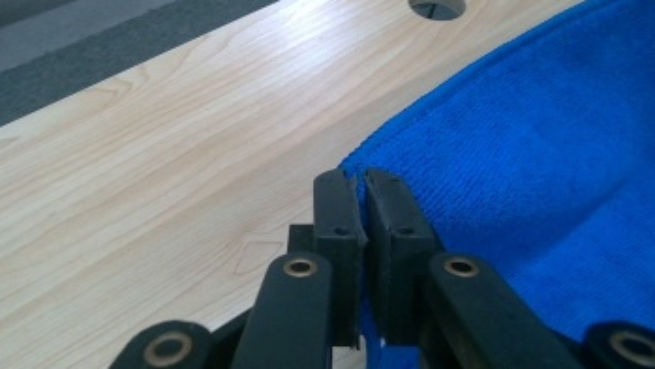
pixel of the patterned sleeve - not in the image
cloth in frame - true
